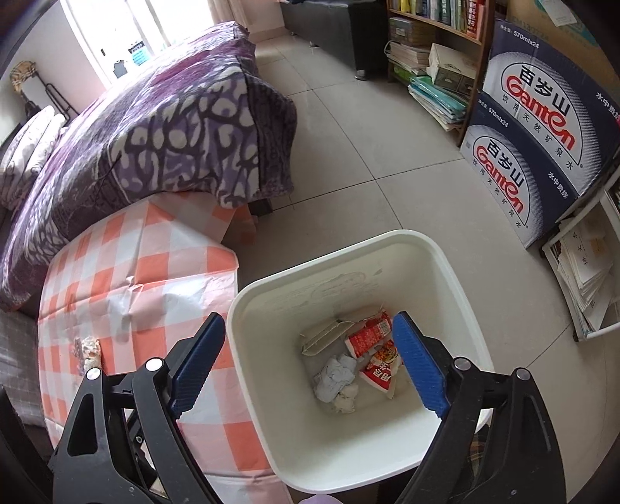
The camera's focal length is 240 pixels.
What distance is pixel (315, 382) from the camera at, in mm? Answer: ~380 millimeters.
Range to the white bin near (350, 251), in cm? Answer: ~23.0 centimeters.
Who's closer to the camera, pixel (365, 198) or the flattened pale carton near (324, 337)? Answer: The flattened pale carton near (324, 337).
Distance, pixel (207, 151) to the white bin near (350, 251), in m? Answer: ~0.266 meters.
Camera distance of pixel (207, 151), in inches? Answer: ~12.6 inches.
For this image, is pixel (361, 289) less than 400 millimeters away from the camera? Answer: Yes.
